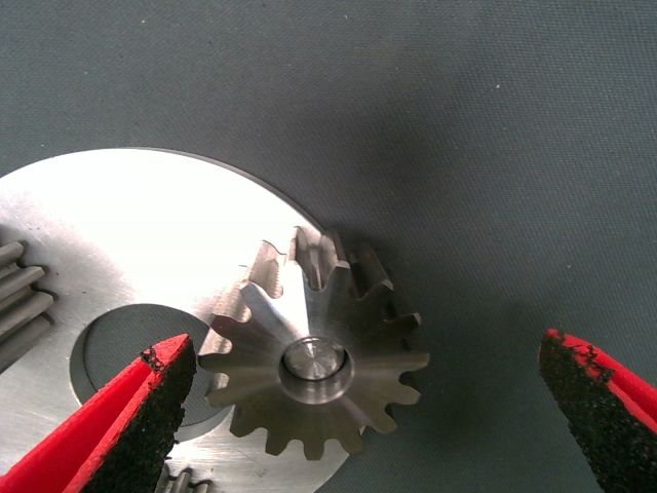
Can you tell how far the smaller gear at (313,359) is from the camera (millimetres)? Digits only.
91

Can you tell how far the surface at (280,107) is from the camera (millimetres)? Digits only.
105

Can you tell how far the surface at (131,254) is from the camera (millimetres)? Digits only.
106

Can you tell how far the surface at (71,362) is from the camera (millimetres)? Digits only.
117

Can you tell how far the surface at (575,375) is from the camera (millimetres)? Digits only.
83

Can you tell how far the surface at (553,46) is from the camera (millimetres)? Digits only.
105

